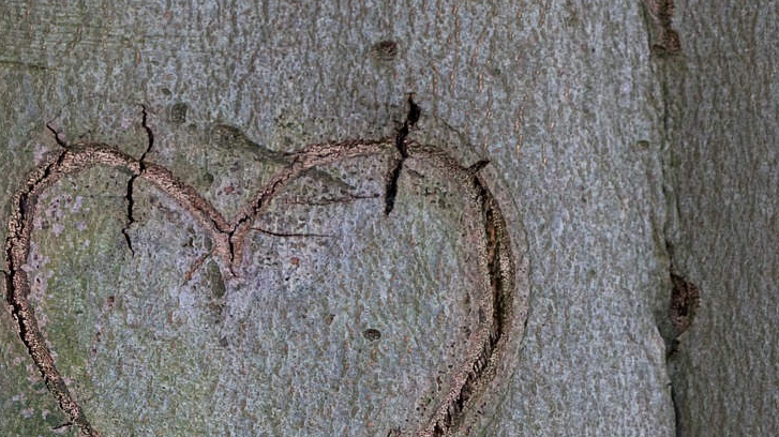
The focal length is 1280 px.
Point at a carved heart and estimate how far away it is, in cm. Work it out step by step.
Position in the image: (234, 262)
Edge pixels: (11, 206), (460, 427)
Span in pixels = √((460 − 11)² + (427 − 206)²) = 500 px
Physical span ≈ 14.4 cm
Distance from the camera = focal length × physical span ÷ span in pixels = 1280 × 14.4 ÷ 500 = 36.9 cm
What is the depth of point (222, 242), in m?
0.365
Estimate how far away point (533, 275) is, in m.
0.373
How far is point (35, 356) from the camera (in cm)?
36.8
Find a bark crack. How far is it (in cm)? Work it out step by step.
Position in the image: (134, 181)
Edge pixels: (129, 255), (146, 106)
Span in pixels = √((146 − 129)² + (255 − 106)²) = 150 px
Physical span ≈ 4.3 cm
Distance from the camera = focal length × physical span ÷ span in pixels = 1280 × 4.3 ÷ 150 = 36.7 cm
